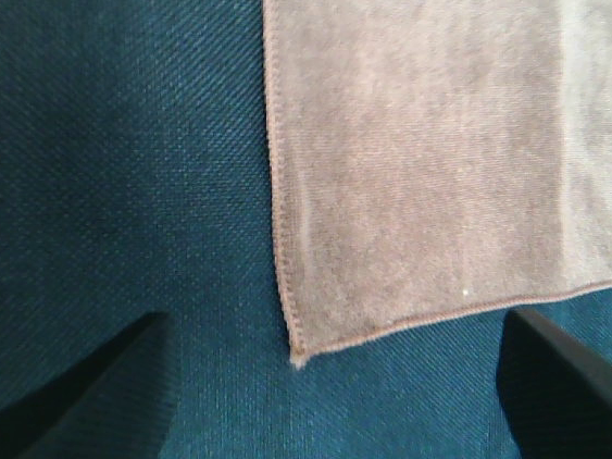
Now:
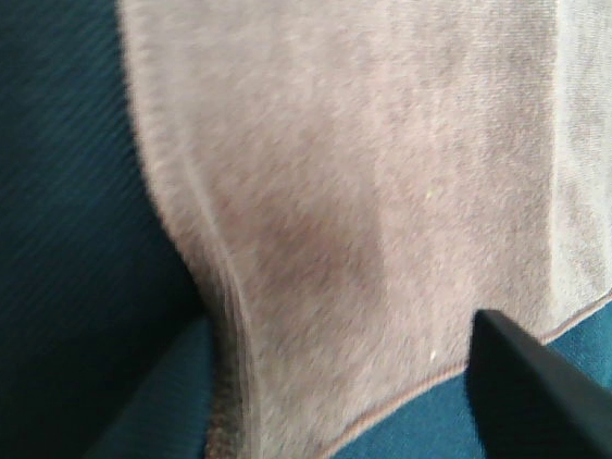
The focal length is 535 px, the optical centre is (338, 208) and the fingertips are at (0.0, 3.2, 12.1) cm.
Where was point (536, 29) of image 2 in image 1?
[545, 55]
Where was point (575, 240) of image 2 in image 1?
[592, 226]
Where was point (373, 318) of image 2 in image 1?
[411, 250]
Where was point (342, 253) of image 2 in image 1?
[390, 199]
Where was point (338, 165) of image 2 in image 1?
[388, 139]
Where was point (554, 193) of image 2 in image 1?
[567, 180]
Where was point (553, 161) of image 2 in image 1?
[563, 155]
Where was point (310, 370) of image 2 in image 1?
[368, 277]
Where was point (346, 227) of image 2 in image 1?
[392, 182]
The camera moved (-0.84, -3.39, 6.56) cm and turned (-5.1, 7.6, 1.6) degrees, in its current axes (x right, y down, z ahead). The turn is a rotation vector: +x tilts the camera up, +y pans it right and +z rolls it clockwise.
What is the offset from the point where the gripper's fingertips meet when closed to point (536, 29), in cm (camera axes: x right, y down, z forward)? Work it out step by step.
Same point in image 1: (545, 55)
Lens distortion: small
Corrected for the turn = (545, 55) rotated by (5.1, -7.6, -1.6) degrees = (467, 5)
Shift in x = 467 - 536 = -69 px
Pixels from centre = 467 - 338 = 129 px
Depth = (focal length × move right - pixels from centre × move ahead) / shift = (535 × (-0.84) - 129 × 6.56) / (-69) = (-449.4 - 846.24) / (-69) = -1295.64 / (-69) = 18.8 cm
Right of the camera = (x - centre x) × depth / focal length = (536 - 338) × 18.8 / 535 = 7.0 cm
Down from the camera = (y - centre y) × depth / focal length = (29 - 208) × 18.8 / 535 = -6.3 cm
From the fingertips = (right, down, depth) - fingertips = (7.0, -6.3, 18.8) - (0.0, 3.2, 12.1) = (7.0, -9.5, 6.7) cm
If I closed now, would that point be between the fingertips? no
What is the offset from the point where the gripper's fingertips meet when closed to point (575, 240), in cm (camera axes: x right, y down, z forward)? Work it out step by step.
Same point in image 1: (592, 226)
Lens distortion: small
Corrected for the turn = (592, 226) rotated by (5.1, -7.6, -1.6) degrees = (510, 173)
Shift in y = 173 - 240 = -67 px
Pixels from centre = 173 - 208 = -35 px
Depth = (focal length × move down - pixels from centre × move ahead) / shift = (535 × (-3.39) - (-35) × 6.56) / (-67) = (-1813.65 - (-229.6)) / (-67) = -1584.05 / (-67) = 23.6 cm
Right of the camera = (x - centre x) × depth / focal length = (575 - 338) × 23.6 / 535 = 10.5 cm
Down from the camera = (y - centre y) × depth / focal length = (240 - 208) × 23.6 / 535 = 1.4 cm
From the fingertips = (right, down, depth) - fingertips = (10.5, 1.4, 23.6) - (0.0, 3.2, 12.1) = (10.5, -1.8, 11.5) cm
If I closed now, would that point be between the fingertips? no
